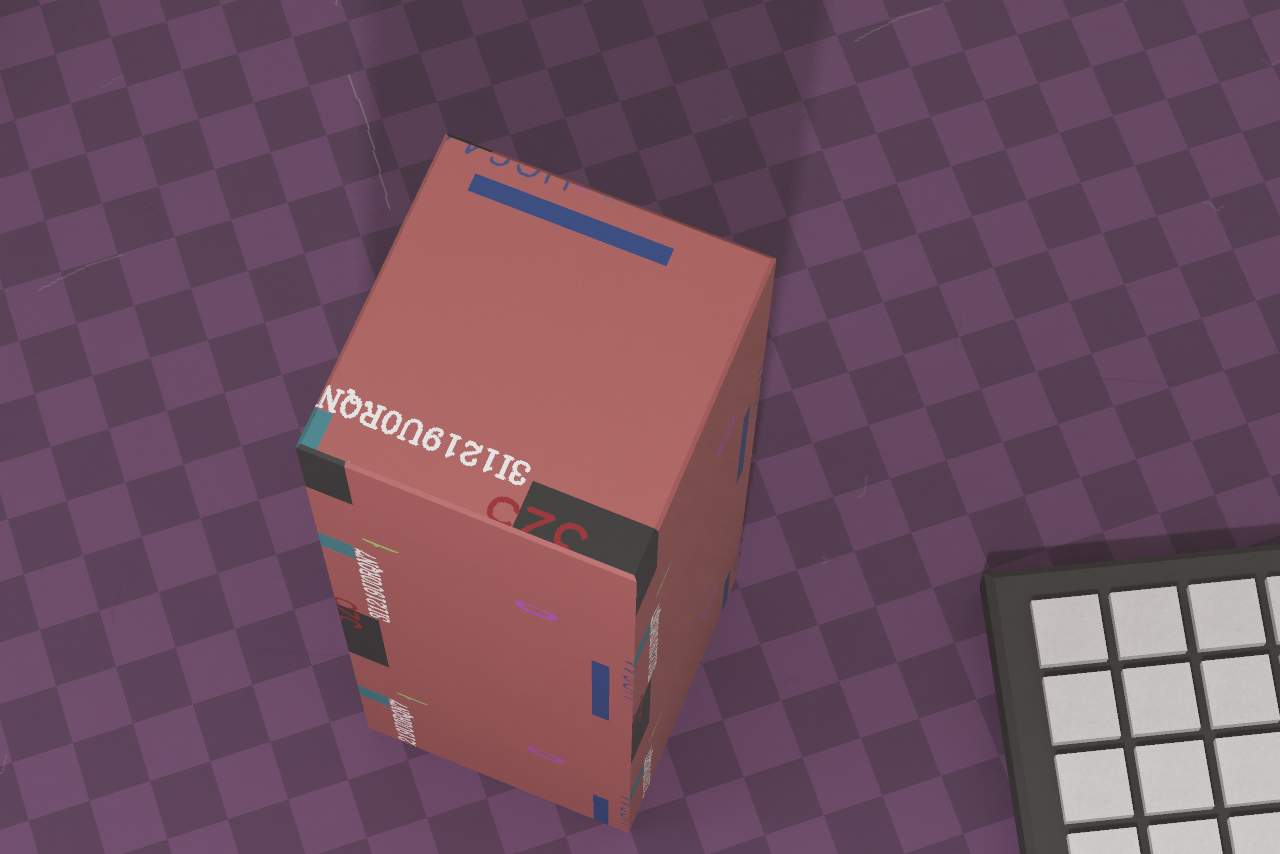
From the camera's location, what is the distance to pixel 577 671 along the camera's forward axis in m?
0.65

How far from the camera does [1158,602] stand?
2.511 feet

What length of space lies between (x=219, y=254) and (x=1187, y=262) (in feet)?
0.81

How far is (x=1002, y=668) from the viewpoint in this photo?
30.06 inches

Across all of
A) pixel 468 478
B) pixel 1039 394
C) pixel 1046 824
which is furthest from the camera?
pixel 1039 394

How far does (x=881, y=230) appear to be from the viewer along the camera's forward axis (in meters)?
0.82

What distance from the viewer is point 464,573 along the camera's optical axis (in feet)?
2.02

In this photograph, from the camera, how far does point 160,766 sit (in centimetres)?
76.6

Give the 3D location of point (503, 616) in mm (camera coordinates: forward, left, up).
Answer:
(633, 27, -37)

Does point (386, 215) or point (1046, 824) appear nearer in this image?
point (1046, 824)

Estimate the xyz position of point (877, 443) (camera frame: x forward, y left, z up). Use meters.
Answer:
(0.797, -0.059, -0.004)

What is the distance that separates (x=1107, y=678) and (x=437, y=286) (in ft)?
0.77

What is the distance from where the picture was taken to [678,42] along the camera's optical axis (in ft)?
2.74

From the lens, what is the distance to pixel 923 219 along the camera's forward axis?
32.22 inches

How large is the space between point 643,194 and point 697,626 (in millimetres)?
138

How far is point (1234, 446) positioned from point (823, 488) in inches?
4.06

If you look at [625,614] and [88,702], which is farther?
[88,702]
